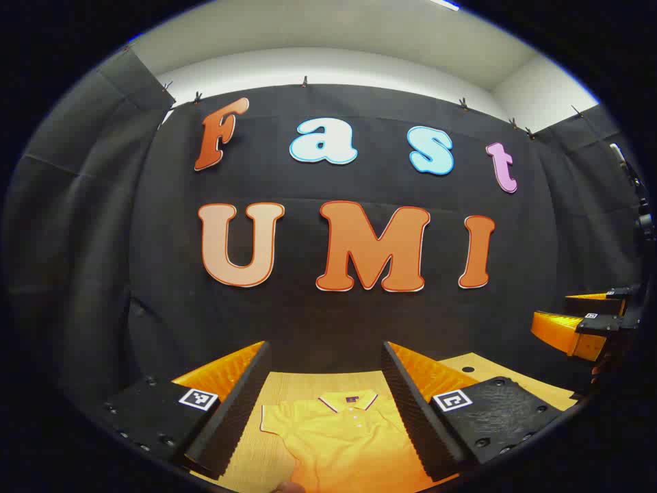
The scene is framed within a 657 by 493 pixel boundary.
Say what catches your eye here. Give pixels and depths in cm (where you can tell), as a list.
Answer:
- yellow shirt [347,438]
- pale ceiling [332,35]
- small white light [447,5]
- black cloth wall [298,322]: 70.6 cm

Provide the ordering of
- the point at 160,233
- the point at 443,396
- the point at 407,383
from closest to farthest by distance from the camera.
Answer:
the point at 443,396 → the point at 407,383 → the point at 160,233

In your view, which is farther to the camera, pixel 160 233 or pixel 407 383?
pixel 160 233

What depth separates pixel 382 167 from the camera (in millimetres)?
682

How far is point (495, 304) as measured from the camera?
2.077ft

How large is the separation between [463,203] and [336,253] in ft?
1.603

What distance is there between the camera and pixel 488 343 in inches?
25.11

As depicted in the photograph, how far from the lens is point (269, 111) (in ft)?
2.196

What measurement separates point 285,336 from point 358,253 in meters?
0.415

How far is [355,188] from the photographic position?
0.684 metres

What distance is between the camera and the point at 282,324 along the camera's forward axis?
703 millimetres

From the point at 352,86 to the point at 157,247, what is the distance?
41.25 inches

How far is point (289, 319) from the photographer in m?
0.704

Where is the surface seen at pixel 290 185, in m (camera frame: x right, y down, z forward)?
(-0.122, -0.226, 0.677)

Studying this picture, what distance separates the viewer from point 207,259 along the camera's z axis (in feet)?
2.193

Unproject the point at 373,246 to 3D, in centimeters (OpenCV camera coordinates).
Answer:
(14.2, 0.1, 68.5)

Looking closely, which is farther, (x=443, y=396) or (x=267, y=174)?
(x=267, y=174)

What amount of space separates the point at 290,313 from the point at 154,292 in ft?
1.728
